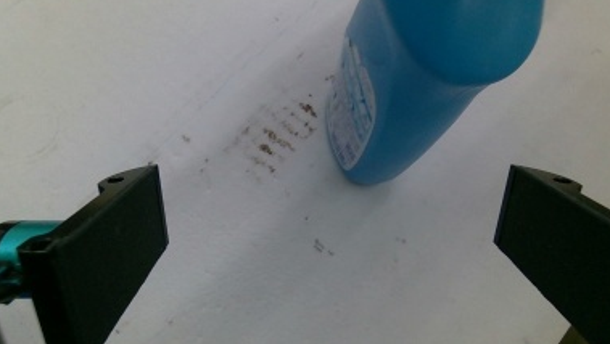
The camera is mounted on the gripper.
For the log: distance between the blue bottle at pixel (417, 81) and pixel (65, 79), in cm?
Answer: 27.1 cm or so.
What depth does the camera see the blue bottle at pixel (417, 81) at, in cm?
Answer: Its depth is about 12.1 cm.
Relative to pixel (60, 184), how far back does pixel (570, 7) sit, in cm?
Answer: Estimated 6.8 cm.
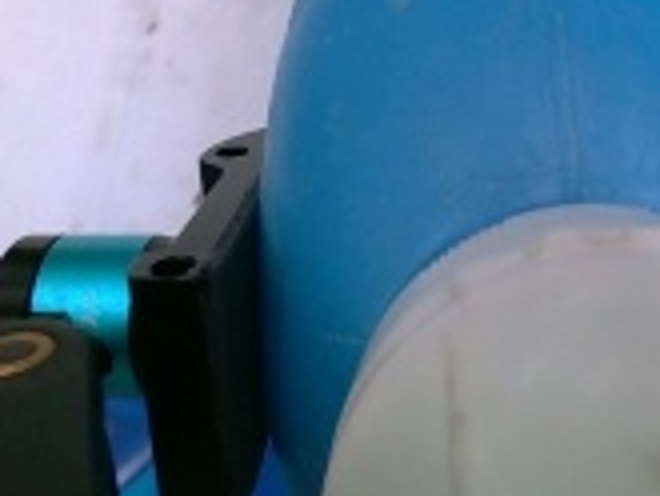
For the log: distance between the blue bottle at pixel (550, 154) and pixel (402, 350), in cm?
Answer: 2.6 cm or so.
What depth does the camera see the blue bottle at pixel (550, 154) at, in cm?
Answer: Its depth is about 7.6 cm.
